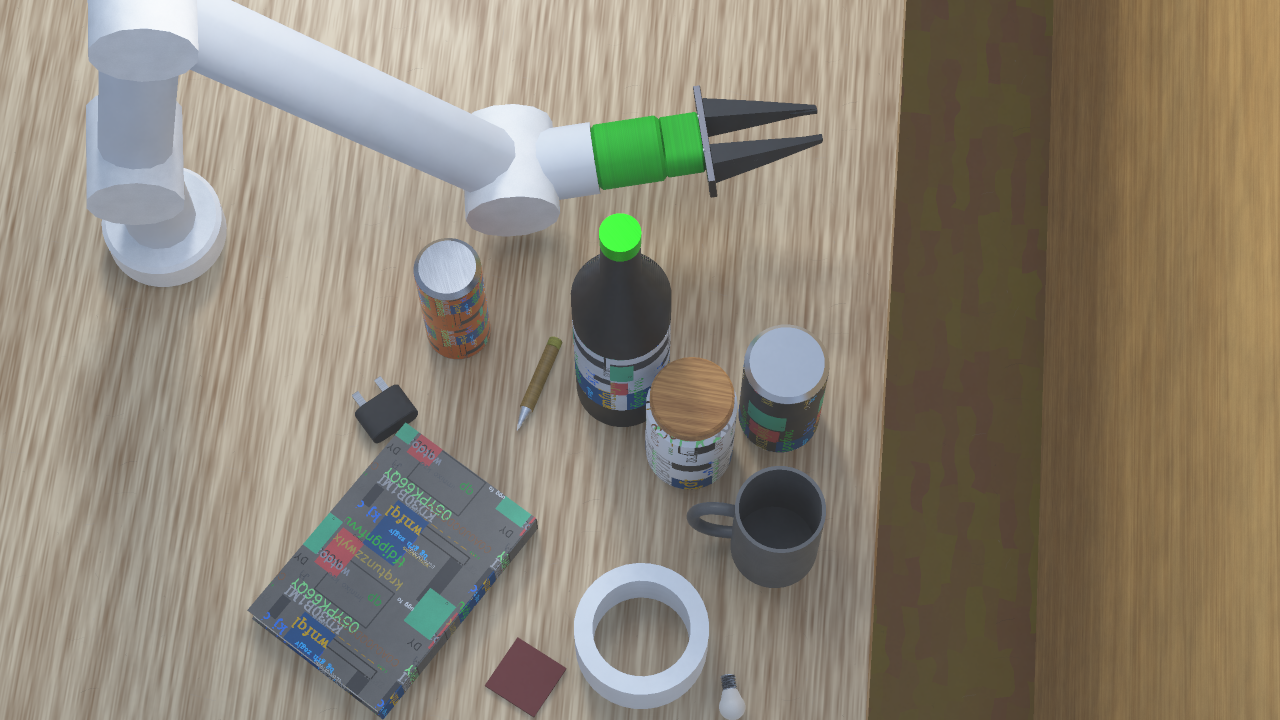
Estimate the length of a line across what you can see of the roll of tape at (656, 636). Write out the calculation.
Actual span ~ 10.3 cm
Endpoints: (574, 636), (708, 636)
Span in the image = 708 - 574 = 134 px
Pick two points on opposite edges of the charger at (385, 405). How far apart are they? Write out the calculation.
Actual span ~ 4.3 cm
Endpoints: (360, 422), (404, 393)
Span in the image = sqrt((404 - 360)**2 + (422 - 393)**2) = 53 px
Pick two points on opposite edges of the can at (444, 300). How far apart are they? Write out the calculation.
Actual span ~ 5.3 cm
Endpoints: (420, 305), (485, 292)
Span in the image = sqrt((485 - 420)**2 + (305 - 292)**2) = 66 px
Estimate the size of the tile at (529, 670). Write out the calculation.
Actual span ~ 4.5 cm
Endpoints: (509, 701), (541, 653)
Span in the image = sqrt((541 - 509)**2 + (701 - 653)**2) = 58 px
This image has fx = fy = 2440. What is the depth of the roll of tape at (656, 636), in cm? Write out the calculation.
Distance from the camera = focal length * actual span / span in the image = 2440 * 10.3 / 134 = 187.6 cm
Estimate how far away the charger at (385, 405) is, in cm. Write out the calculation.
Distance from the camera = focal length * actual span / span in the image = 2440 * 4.3 / 53 = 198.0 cm
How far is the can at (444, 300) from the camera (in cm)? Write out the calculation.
Distance from the camera = focal length * actual span / span in the image = 2440 * 5.3 / 66 = 195.9 cm
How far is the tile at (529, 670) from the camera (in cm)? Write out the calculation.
Distance from the camera = focal length * actual span / span in the image = 2440 * 4.5 / 58 = 189.3 cm
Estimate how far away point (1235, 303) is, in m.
1.859
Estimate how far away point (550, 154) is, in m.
1.945
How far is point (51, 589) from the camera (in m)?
1.939
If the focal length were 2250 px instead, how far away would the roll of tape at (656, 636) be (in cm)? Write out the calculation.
Distance from the camera = focal length * actual span / span in the image = 2250 * 10.3 / 134 = 172.9 cm
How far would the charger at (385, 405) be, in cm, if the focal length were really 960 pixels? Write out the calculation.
Distance from the camera = focal length * actual span / span in the image = 960 * 4.3 / 53 = 77.9 cm
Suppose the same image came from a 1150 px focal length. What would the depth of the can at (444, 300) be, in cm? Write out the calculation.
Distance from the camera = focal length * actual span / span in the image = 1150 * 5.3 / 66 = 92.3 cm
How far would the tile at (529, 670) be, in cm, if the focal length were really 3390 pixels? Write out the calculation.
Distance from the camera = focal length * actual span / span in the image = 3390 * 4.5 / 58 = 263.0 cm
